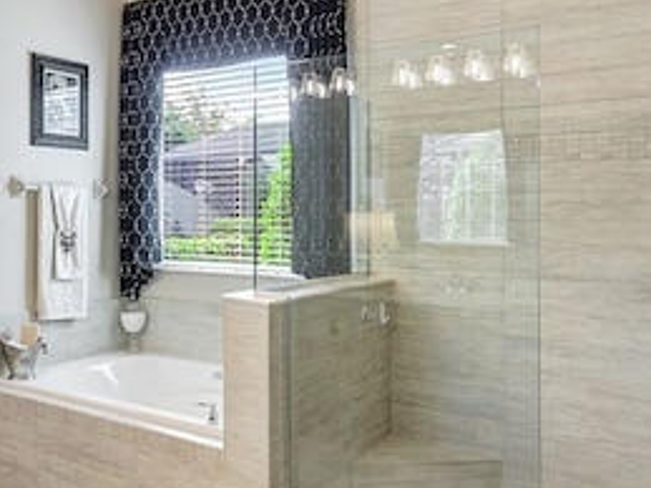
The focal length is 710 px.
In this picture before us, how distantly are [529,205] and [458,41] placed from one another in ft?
2.06

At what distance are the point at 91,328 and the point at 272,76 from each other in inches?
63.1

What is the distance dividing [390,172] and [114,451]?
1.50 metres

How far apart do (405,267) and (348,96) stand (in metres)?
0.68

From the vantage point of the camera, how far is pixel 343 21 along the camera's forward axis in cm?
322

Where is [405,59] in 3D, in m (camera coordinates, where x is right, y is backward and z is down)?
(0.27, -2.73, -0.68)

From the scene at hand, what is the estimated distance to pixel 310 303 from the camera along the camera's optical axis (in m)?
2.61

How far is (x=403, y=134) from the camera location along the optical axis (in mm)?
2739

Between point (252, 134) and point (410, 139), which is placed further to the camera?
point (252, 134)

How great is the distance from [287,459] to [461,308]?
2.76ft

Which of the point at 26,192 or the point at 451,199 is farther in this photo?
the point at 26,192

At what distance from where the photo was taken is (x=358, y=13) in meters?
3.23

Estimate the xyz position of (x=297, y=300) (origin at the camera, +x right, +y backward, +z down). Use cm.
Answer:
(-12, -255, 20)

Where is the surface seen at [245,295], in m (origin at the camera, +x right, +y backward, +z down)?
(-0.30, -2.52, 0.18)

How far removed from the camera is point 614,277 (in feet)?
9.10

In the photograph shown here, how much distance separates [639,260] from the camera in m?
2.74

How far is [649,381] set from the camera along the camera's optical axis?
2739mm

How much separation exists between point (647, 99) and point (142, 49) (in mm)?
2345

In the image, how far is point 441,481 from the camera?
273 cm

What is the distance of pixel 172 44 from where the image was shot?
143 inches
